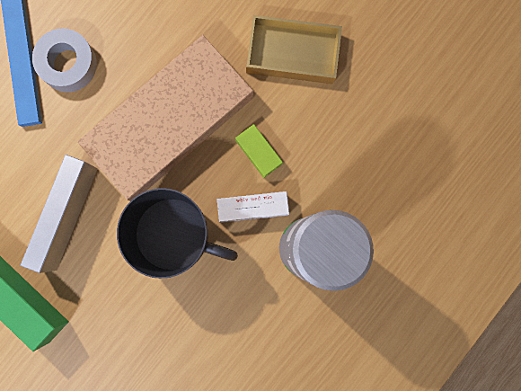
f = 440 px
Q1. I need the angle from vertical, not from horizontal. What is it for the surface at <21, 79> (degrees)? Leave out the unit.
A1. 90

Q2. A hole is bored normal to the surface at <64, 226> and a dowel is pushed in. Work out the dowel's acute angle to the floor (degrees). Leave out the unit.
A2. 0

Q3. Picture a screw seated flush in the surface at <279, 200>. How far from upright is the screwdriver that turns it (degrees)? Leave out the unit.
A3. 0

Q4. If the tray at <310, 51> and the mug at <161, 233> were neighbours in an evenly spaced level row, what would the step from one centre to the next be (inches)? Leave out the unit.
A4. 9.5

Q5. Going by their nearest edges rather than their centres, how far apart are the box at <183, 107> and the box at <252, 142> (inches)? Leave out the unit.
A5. 0.9

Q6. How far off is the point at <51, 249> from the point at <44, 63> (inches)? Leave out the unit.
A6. 7.9

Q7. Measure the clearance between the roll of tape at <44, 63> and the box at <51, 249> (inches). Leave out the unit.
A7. 3.1

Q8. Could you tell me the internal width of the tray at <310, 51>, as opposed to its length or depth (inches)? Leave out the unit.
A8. 2.1

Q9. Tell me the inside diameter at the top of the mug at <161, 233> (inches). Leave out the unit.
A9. 3.2

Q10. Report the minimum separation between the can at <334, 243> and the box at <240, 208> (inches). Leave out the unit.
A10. 0.4

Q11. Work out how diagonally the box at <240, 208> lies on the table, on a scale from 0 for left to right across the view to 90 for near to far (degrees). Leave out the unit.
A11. 7

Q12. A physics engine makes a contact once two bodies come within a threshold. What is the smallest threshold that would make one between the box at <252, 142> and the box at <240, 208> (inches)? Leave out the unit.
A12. 0.7

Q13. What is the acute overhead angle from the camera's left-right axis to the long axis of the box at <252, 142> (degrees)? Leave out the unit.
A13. 53

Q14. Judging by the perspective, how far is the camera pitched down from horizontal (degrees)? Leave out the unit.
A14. 83

